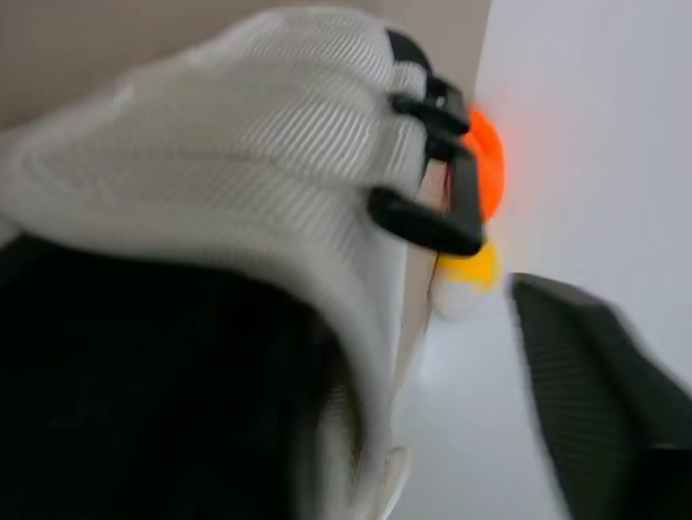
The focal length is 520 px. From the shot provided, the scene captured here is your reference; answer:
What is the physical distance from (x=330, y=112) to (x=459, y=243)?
0.030m

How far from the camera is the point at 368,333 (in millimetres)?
73

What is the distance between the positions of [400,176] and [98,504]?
5.4 cm

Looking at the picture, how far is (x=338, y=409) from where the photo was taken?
7.6 centimetres

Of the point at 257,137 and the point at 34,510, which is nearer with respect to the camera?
the point at 34,510

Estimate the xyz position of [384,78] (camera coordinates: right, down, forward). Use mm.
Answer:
(7, -35, 98)

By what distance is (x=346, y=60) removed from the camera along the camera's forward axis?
0.340 feet

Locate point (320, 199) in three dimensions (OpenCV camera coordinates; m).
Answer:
(-0.003, -0.008, 0.071)

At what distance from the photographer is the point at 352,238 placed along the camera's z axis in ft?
0.238

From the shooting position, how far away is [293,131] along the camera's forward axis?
0.077 meters

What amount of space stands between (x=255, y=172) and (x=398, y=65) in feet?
0.160

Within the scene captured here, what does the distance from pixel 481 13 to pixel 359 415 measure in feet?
1.621

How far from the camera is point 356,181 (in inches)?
2.93

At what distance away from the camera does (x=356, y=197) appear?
0.243 feet

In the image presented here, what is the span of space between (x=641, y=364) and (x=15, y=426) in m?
0.076

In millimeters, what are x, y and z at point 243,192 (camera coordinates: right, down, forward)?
(-14, -9, 70)

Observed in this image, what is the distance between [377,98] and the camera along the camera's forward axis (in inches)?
3.61

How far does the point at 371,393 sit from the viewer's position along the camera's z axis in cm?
7.8

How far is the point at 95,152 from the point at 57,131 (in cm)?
1.1
